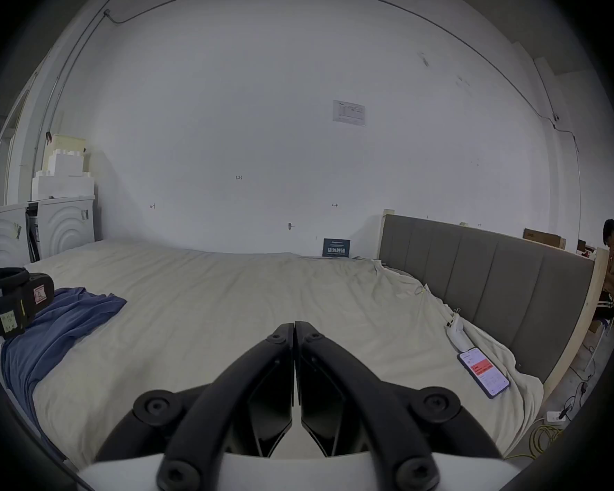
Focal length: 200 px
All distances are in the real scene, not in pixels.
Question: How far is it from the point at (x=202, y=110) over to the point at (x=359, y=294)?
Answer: Close to 56.1 inches.

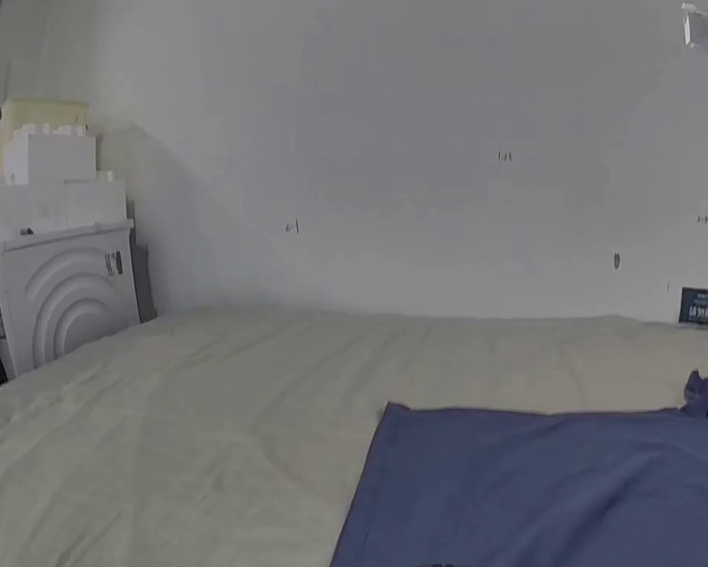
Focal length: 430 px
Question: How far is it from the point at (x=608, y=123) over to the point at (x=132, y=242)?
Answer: Close to 62.8 inches.

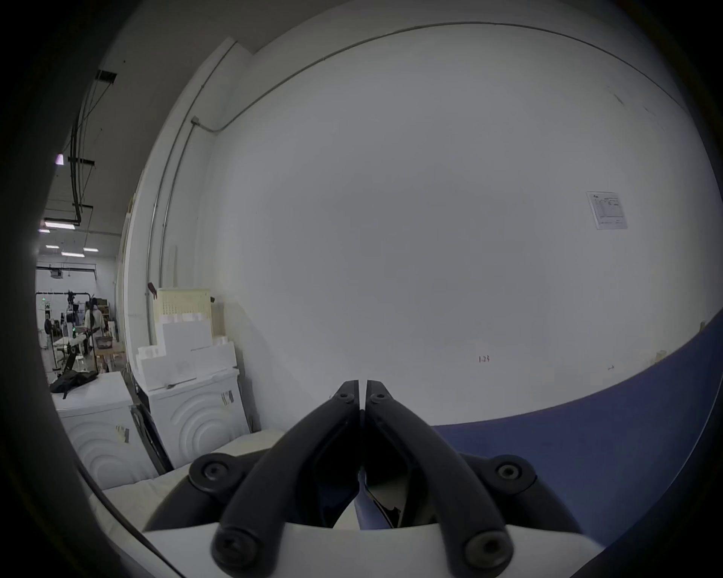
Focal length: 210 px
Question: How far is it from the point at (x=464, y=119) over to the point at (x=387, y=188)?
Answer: Close to 19.8 inches.

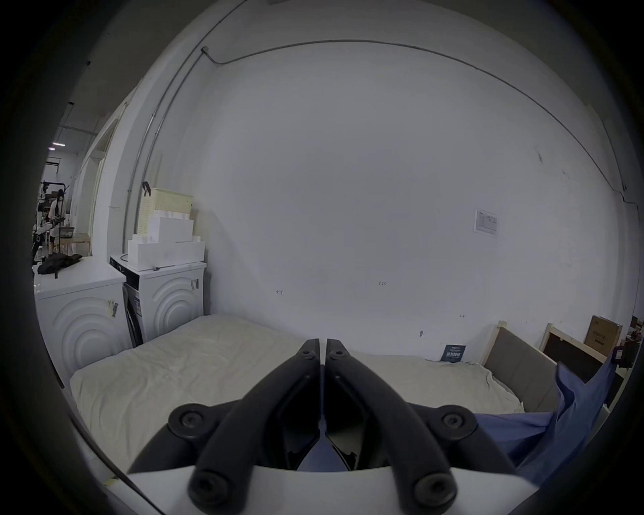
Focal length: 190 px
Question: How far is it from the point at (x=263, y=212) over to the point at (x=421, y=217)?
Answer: Close to 40.7 inches.

